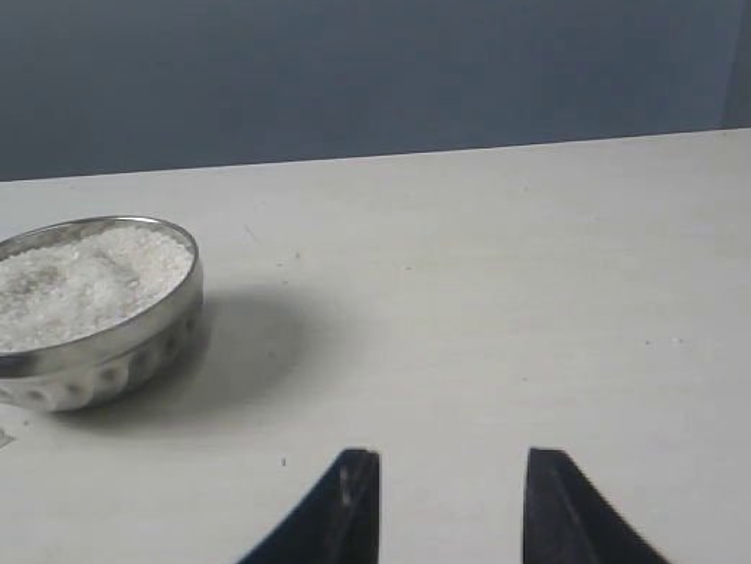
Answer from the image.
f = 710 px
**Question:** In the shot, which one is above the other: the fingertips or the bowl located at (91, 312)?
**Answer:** The bowl located at (91, 312).

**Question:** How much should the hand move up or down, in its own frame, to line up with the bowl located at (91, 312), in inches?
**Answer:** Down by 2.4 inches.

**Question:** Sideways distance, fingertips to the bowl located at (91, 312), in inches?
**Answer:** Left by 7.4 inches.

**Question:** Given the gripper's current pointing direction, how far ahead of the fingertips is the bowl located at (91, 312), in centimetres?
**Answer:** Around 25.2 centimetres.

